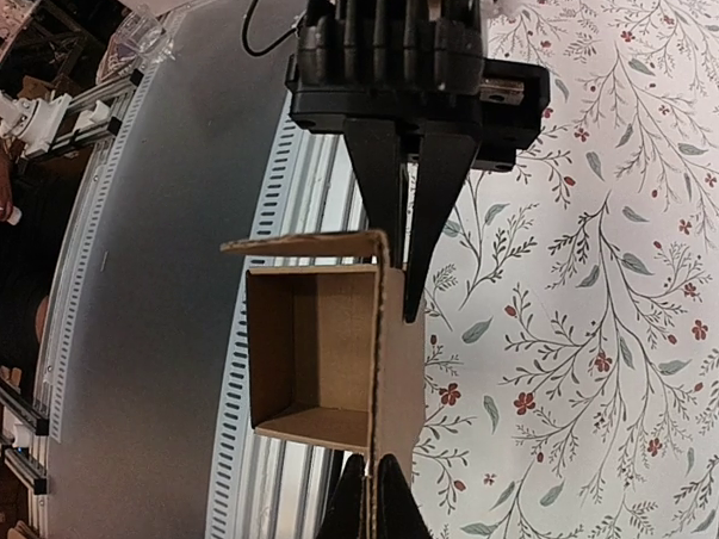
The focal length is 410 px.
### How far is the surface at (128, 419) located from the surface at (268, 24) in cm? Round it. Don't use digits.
Sixty centimetres.

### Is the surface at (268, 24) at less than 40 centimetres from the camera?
Nope.

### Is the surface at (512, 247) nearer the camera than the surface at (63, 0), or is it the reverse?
The surface at (512, 247).

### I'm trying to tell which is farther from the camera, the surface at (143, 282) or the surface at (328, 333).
The surface at (143, 282).

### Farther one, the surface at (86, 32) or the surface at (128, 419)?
The surface at (86, 32).

